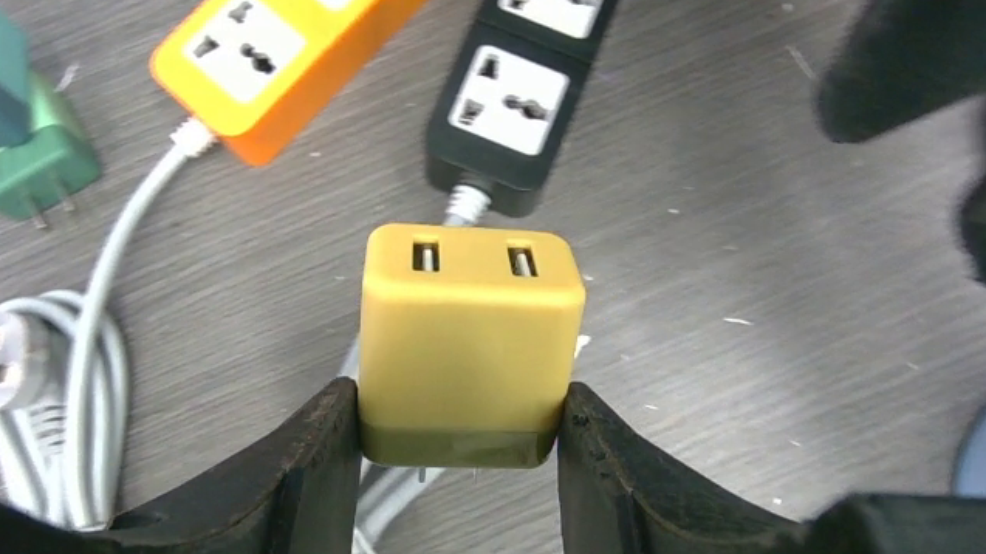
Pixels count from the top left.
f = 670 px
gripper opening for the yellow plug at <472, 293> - 3.9cm.
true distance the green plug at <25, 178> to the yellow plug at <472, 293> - 22.1cm.
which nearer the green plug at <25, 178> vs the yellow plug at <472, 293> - The yellow plug.
